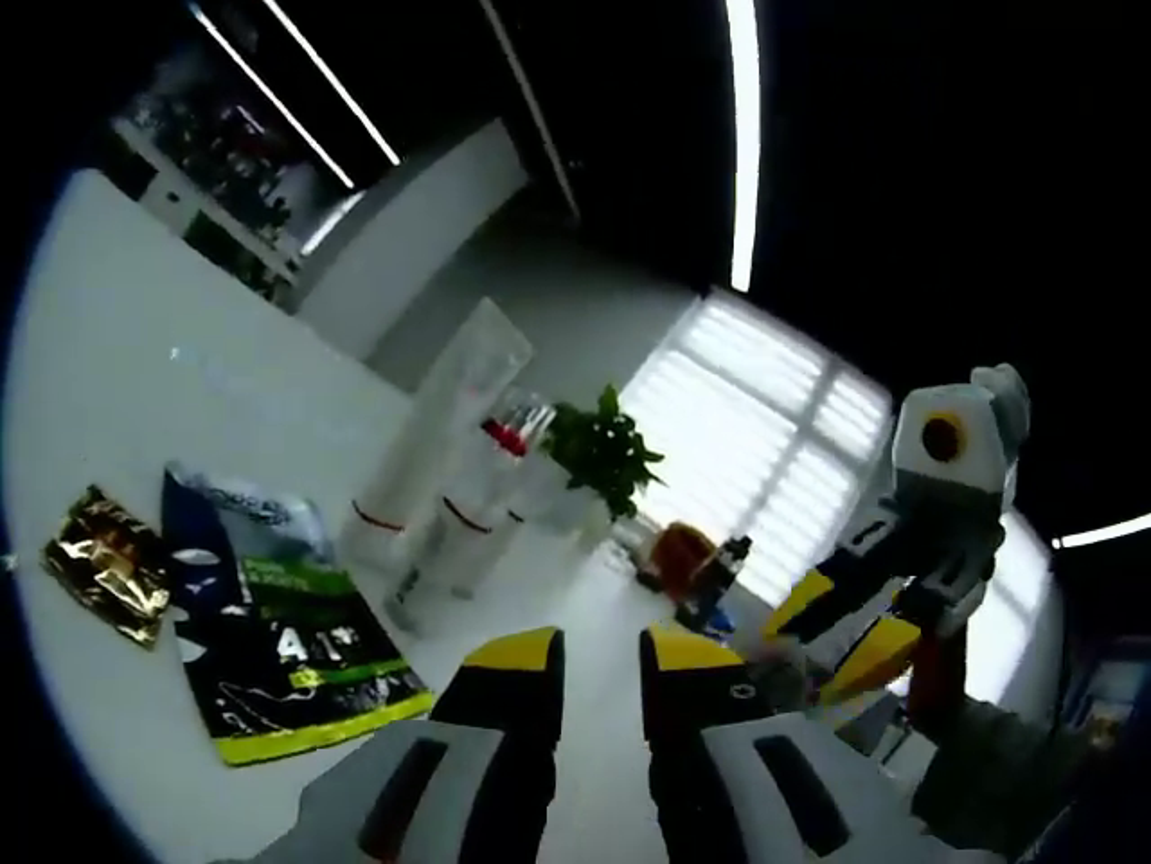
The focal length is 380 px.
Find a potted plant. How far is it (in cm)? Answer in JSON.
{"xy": [597, 445], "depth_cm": 96.9}
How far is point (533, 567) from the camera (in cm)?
48.5
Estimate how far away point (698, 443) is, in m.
2.391
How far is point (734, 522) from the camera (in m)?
2.220
